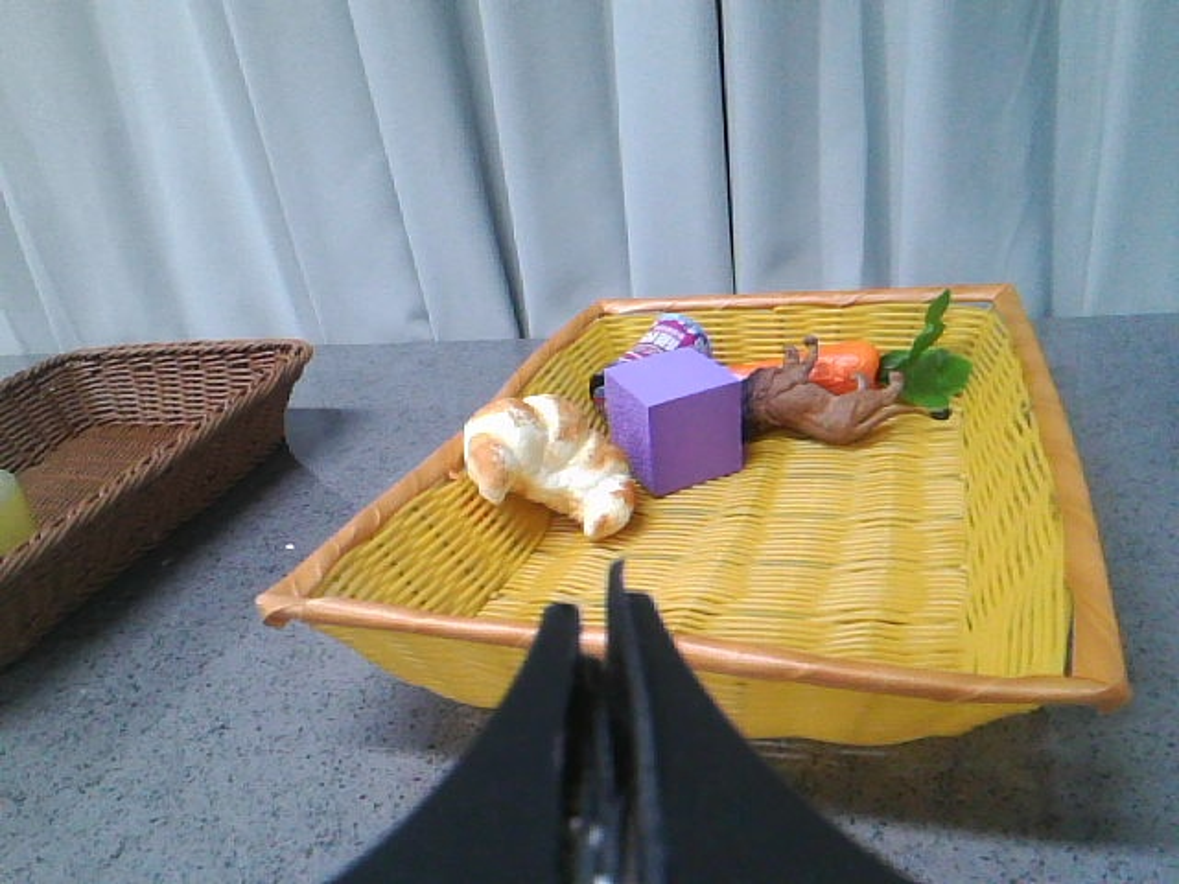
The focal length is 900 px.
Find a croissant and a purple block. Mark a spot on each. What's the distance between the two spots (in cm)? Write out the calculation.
Croissant: pixel (535, 446), depth ≈ 46.7 cm
Purple block: pixel (673, 404), depth ≈ 49.1 cm
Gap across the image ≈ 7.7 cm
Depth gap = 49.1 - 46.7 = 2.4 cm
Straight-line distance = √(gap across the image² + depth gap²) = √(7.7² + 2.4²) = 8.1 cm
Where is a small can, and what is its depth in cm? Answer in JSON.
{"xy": [673, 332], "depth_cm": 58.5}
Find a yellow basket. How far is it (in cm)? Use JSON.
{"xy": [894, 588], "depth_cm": 40.7}
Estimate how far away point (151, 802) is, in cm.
36.6
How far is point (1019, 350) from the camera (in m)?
0.48
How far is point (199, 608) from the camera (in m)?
0.49
